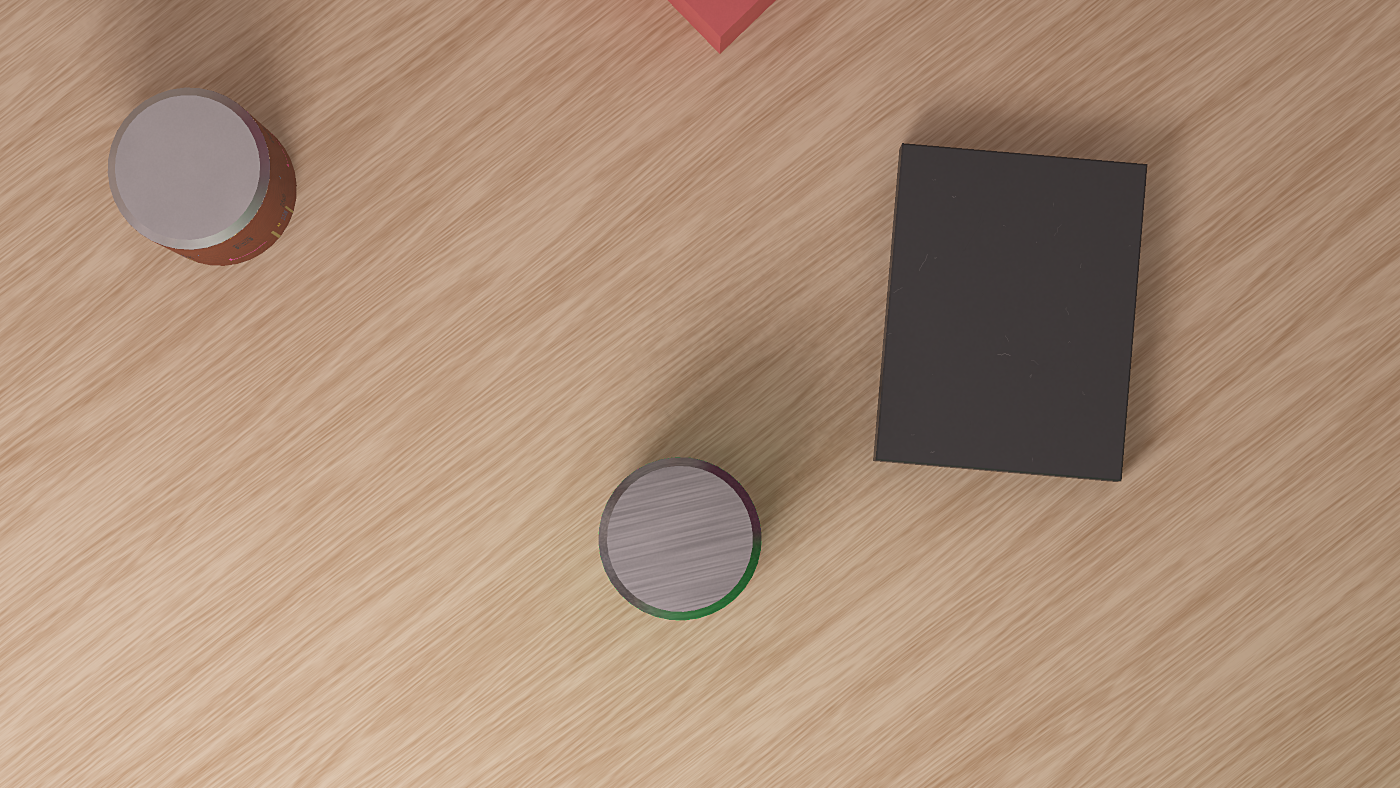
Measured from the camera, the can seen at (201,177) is 1.5m away.
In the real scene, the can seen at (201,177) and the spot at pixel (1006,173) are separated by 0.4m, point to point.
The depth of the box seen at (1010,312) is 1.6m.
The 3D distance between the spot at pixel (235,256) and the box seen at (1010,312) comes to 0.4m.
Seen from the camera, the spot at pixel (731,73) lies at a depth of 1.7m.
